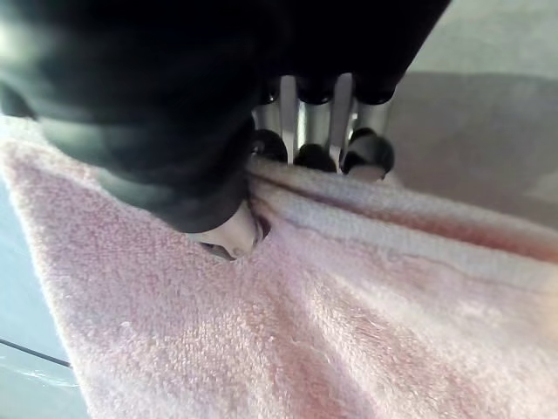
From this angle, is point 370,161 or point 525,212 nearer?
point 370,161

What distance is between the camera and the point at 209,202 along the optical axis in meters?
0.077

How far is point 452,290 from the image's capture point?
4.91 inches

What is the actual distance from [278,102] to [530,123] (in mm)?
111

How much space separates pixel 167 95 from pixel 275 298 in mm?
94

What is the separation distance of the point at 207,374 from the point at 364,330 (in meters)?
0.073

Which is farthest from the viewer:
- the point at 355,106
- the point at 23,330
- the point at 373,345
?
the point at 23,330

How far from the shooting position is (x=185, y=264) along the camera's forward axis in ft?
0.366

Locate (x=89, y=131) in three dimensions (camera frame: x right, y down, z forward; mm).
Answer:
(-34, -16, 49)

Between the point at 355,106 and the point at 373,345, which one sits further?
the point at 373,345

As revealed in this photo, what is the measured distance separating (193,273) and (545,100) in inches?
6.62

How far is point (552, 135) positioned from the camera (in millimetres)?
113

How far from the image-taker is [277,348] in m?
0.117

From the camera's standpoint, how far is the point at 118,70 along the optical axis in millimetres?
39

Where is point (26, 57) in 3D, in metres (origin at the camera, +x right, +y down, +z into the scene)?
(-0.036, -0.024, 0.037)

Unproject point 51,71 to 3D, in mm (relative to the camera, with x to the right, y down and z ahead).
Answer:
(-33, -22, 39)

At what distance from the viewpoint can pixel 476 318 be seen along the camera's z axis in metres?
0.129

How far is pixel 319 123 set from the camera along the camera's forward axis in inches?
4.48

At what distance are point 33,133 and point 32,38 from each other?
11.0 cm

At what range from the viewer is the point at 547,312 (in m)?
0.125

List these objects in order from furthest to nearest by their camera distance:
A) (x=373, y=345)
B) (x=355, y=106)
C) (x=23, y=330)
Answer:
(x=23, y=330)
(x=373, y=345)
(x=355, y=106)

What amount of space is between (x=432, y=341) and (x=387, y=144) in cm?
10.0
